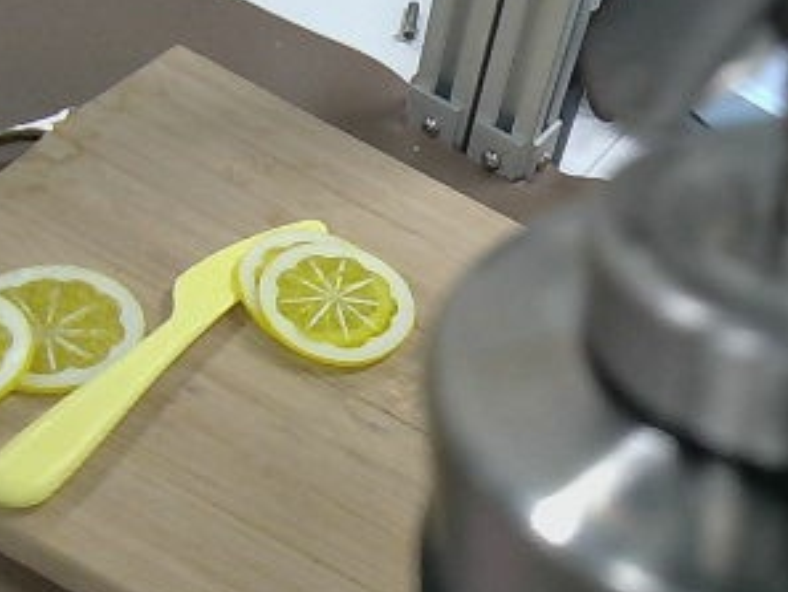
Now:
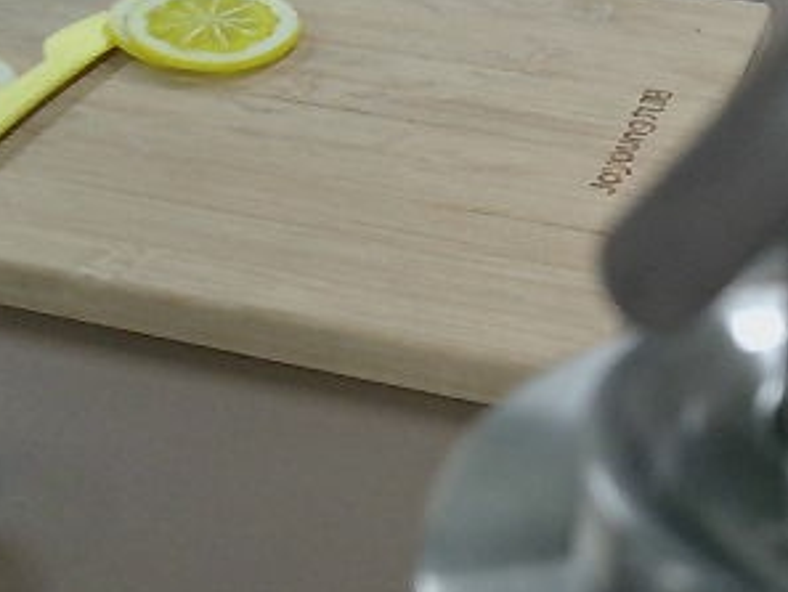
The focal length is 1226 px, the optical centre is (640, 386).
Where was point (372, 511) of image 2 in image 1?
out of view
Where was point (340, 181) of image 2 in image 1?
hidden
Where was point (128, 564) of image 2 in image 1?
out of view
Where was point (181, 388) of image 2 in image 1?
out of view
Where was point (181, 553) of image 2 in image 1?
out of view
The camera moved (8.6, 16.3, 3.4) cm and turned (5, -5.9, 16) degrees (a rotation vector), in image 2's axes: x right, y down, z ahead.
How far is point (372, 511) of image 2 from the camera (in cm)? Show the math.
Same point in image 1: out of view, so can't triangulate
Estimated depth: about 29.3 cm
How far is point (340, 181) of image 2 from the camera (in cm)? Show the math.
Same point in image 1: hidden, so can't triangulate
Estimated depth: about 37.5 cm
